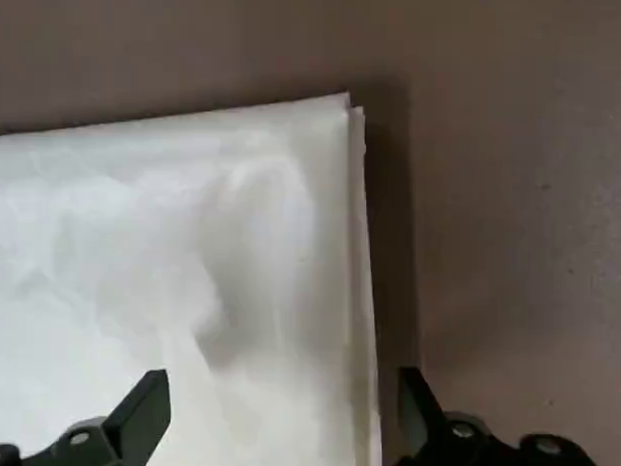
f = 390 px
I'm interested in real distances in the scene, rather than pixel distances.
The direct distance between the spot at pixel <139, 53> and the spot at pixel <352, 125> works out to 8.2 centimeters.
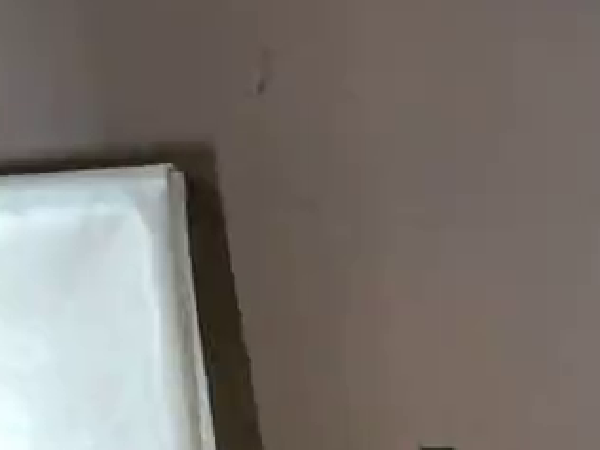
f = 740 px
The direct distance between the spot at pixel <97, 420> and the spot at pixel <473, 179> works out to 23.7 centimeters.
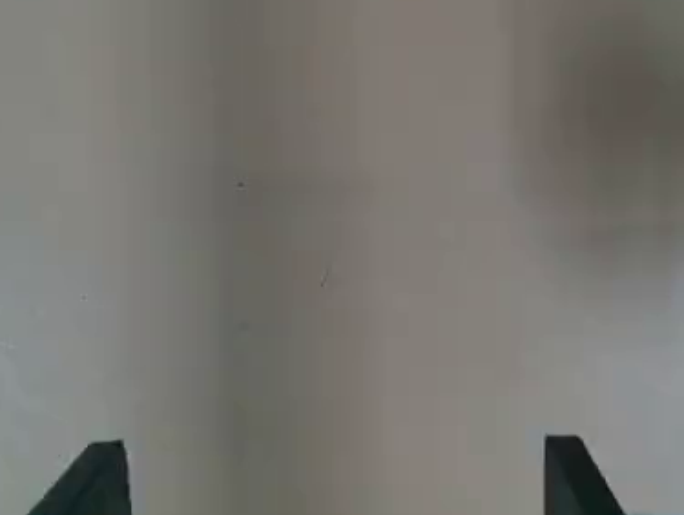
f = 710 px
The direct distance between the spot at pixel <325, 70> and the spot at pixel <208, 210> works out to 14.5 centimeters.
